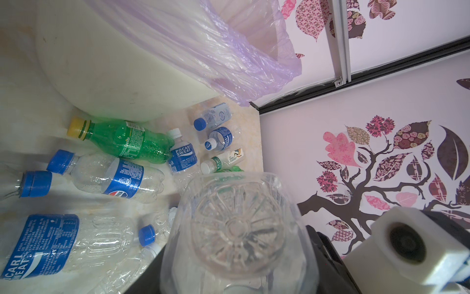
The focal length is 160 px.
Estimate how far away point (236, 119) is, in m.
0.698
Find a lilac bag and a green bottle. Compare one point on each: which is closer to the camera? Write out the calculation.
Lilac bag: at (224, 41), depth ≈ 12.8 cm
Green bottle: at (119, 137), depth ≈ 27.4 cm
Depths: 12.8 < 27.4
Answer: lilac bag
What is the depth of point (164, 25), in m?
0.123
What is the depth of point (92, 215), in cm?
27.0
